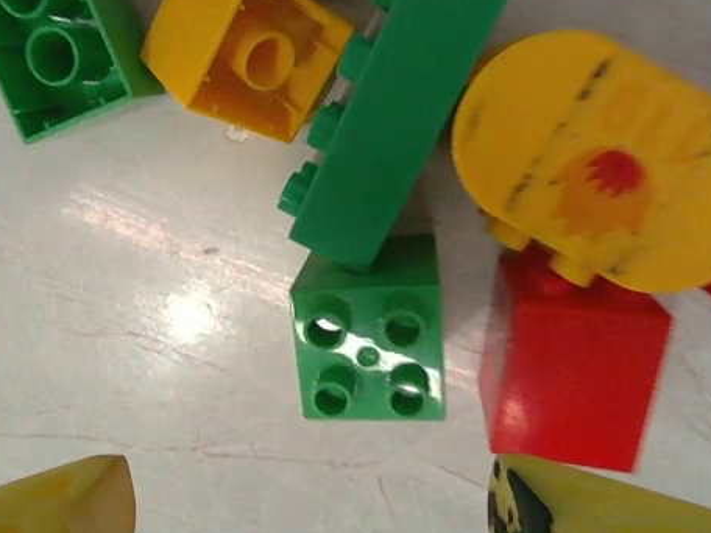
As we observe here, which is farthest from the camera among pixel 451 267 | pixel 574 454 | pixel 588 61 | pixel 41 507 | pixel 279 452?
pixel 279 452

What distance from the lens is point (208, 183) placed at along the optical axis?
16.2 centimetres

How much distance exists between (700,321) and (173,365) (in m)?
0.14

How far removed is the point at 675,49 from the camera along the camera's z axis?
0.14m

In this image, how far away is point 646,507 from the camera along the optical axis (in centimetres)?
7.5

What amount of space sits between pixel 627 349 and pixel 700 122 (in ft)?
0.15

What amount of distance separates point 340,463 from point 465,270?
7.1 cm

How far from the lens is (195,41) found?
12.6 centimetres

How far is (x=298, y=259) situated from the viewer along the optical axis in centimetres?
16.6

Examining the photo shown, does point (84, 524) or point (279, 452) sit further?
point (279, 452)

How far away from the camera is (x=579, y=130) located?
0.12 metres

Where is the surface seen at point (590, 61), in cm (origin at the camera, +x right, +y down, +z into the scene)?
(4.3, -3.8, 11.6)

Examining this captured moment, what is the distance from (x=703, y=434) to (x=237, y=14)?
0.522ft

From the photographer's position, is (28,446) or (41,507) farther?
(28,446)

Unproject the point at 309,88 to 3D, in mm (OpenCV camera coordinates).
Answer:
(-11, -42, 144)

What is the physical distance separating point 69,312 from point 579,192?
144 mm

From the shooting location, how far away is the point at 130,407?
18.8cm

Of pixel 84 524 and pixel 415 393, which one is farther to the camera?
pixel 415 393

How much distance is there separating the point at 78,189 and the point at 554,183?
0.408 ft

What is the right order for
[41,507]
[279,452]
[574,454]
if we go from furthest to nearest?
[279,452], [574,454], [41,507]

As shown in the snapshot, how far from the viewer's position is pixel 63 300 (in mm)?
178

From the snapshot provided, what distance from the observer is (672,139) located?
0.12 m

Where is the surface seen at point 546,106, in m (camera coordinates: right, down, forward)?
(0.036, -0.030, 0.119)
